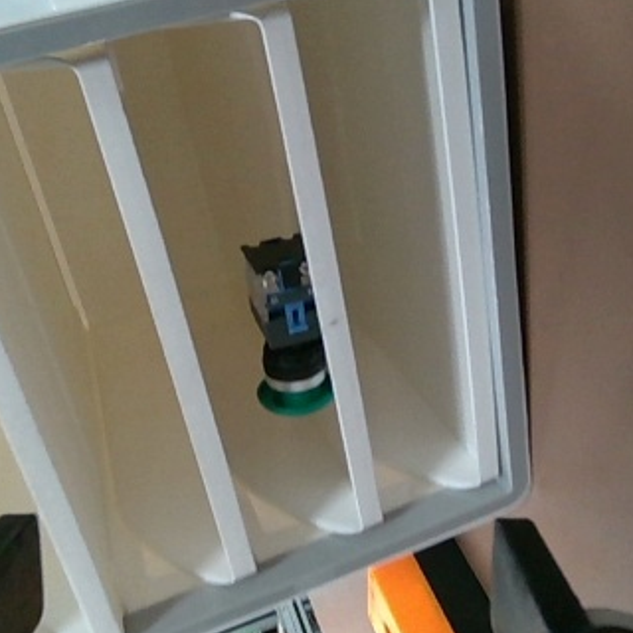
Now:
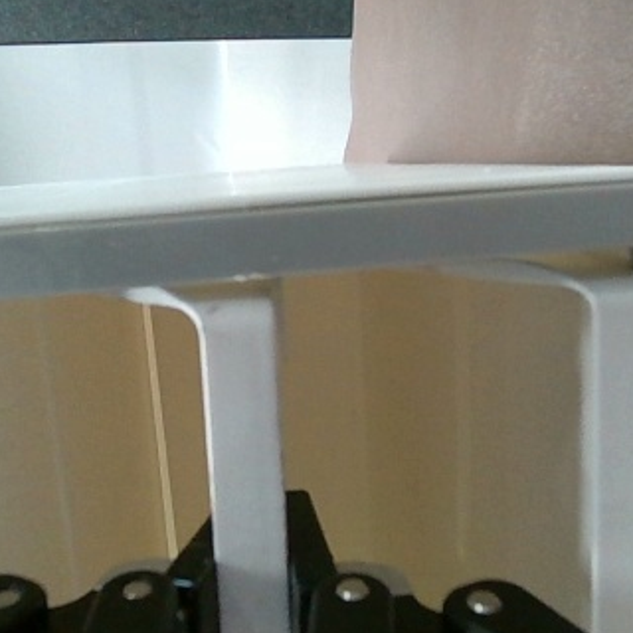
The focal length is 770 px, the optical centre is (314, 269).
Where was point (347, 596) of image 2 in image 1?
on the gripper
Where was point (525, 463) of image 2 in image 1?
[405, 94]
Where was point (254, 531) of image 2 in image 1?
[297, 118]
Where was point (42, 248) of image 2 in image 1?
out of view
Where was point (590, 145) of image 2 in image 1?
out of view
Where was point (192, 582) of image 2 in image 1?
on the gripper
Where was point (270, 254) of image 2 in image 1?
out of view
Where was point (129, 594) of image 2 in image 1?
on the gripper
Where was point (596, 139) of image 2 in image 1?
out of view
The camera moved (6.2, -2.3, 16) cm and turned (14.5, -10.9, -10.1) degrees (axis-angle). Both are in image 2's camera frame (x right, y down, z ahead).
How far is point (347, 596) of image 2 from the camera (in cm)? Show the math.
Match in image 1: it moves with the camera, so can't triangulate
Estimated depth: about 11.8 cm
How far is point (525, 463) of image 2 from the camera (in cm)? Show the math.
Match in image 1: (405, 94)
Lens distortion: small
Corrected for the turn = (405, 94) rotated by (-14.5, 10.9, 10.1) degrees = (568, 320)
Parallax in y = 320 - 463 = -143 px
Pixels from centre = 320 - 269 = 51 px
Depth = (focal length * move down - pixels from centre * move ahead) / parallax = (770 * (-2.3) - 51 * 16) / (-143) = (-1771 - 816) / (-143) = -2587 / (-143) = 18.1 cm
